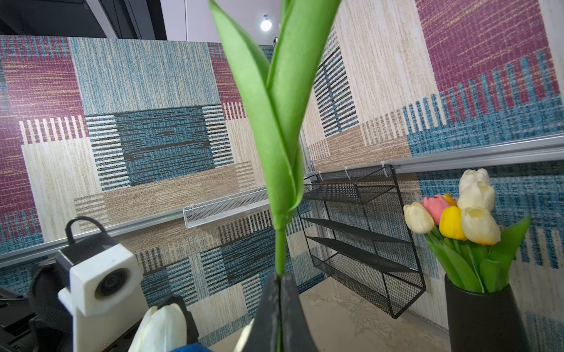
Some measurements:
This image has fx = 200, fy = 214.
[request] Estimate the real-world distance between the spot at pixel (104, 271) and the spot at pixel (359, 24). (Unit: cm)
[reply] 63.2
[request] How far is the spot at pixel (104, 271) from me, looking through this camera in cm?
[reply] 13.1
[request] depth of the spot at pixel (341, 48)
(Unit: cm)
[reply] 56.2
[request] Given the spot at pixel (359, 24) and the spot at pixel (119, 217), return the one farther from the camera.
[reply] spot at pixel (119, 217)
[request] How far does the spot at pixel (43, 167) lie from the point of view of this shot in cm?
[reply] 53.3
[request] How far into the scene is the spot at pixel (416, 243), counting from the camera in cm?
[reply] 50.8
